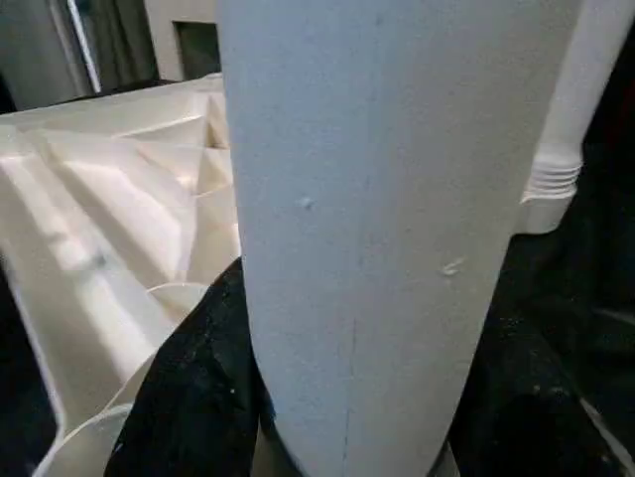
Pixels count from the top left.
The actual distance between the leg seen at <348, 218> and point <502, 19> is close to 1.1 inches.
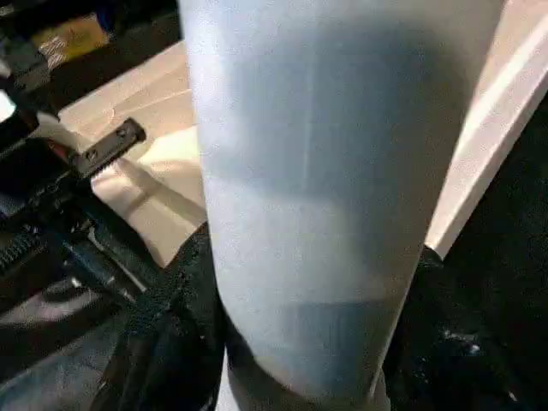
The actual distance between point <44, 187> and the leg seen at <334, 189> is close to 7.3 inches.
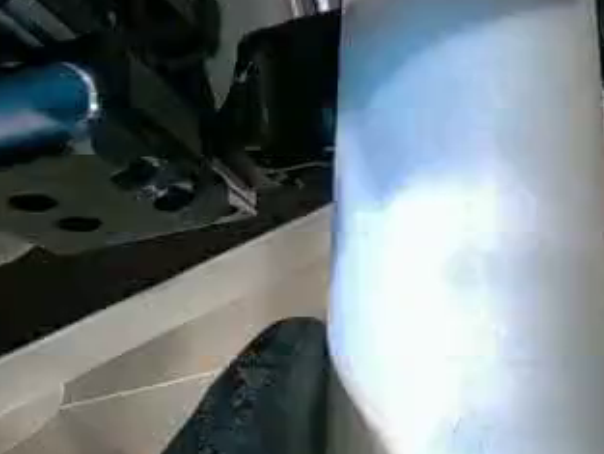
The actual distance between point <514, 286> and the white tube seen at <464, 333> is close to 0.3 inches.
